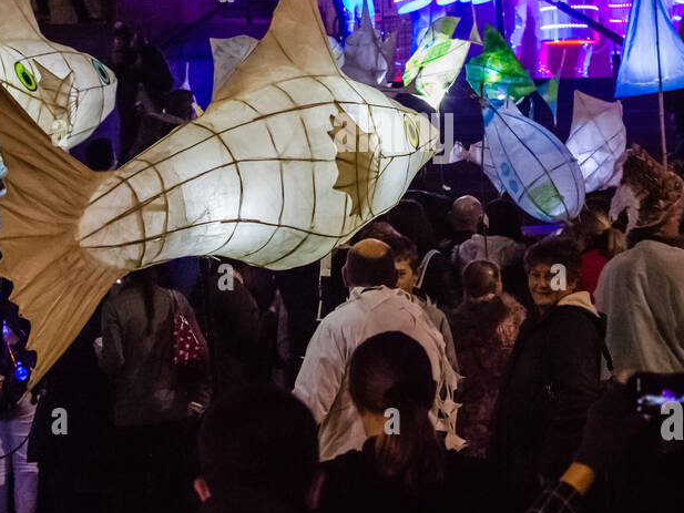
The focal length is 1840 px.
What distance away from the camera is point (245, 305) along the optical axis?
837 centimetres

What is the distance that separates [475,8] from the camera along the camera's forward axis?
18.5 meters

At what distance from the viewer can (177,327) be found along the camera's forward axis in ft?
25.6

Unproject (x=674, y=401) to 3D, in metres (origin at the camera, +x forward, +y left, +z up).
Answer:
(3.83, -0.69, -0.30)

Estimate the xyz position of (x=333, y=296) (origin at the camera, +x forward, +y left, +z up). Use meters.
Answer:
(8.41, 0.04, -0.18)

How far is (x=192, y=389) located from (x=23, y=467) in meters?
1.56

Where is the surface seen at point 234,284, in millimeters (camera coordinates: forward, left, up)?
(8285, 483, -124)

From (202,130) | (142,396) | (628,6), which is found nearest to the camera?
(202,130)

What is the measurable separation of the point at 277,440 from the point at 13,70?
3.63 metres

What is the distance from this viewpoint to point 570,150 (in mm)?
10724

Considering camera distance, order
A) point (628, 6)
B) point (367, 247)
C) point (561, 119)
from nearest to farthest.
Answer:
1. point (367, 247)
2. point (561, 119)
3. point (628, 6)

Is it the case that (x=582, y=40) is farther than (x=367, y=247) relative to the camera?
Yes

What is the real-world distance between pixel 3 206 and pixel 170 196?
1.57ft

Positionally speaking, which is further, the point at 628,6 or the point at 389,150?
the point at 628,6

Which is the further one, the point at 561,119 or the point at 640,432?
the point at 561,119

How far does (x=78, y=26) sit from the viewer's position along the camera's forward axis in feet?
49.9

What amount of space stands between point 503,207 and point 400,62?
8.22 metres

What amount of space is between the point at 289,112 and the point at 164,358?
2263mm

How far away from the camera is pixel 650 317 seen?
6742 millimetres

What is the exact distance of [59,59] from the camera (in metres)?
7.42

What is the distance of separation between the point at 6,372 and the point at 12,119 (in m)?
3.93

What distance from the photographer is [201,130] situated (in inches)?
221

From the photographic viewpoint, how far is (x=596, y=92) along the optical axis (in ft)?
54.3
